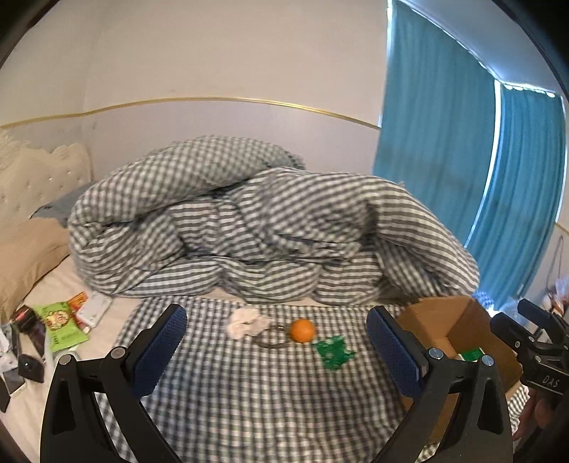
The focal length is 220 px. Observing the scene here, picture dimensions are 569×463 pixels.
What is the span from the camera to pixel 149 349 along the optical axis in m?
0.073

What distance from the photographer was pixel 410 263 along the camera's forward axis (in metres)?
0.465

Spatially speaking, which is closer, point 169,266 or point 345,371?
point 345,371

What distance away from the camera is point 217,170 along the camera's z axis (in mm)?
456

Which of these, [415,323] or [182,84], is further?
[182,84]

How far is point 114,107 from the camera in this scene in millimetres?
928

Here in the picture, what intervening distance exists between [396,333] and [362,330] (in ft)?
1.527

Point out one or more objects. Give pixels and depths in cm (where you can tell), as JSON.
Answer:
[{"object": "pillow", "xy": [28, 256]}, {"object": "green wrapper", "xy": [334, 351], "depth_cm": 40.6}, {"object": "metal key ring", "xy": [272, 338]}, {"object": "white crumpled cloth", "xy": [245, 321], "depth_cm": 44.4}, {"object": "cardboard box", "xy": [458, 321]}, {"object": "bunched checked duvet", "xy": [256, 228], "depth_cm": 50.0}]

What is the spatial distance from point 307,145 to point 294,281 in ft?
3.181

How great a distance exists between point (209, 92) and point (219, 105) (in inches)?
4.44

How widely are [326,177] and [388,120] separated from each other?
1199 millimetres

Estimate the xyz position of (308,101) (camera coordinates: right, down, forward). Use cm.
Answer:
(19.1, -83.1, 108.2)

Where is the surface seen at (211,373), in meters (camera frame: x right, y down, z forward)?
(-0.120, 0.241, 0.347)

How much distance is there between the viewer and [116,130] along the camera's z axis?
1006 millimetres

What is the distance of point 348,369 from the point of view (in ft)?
1.275

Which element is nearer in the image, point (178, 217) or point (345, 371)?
point (345, 371)

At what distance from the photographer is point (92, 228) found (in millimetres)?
327

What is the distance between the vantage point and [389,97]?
1.097 metres
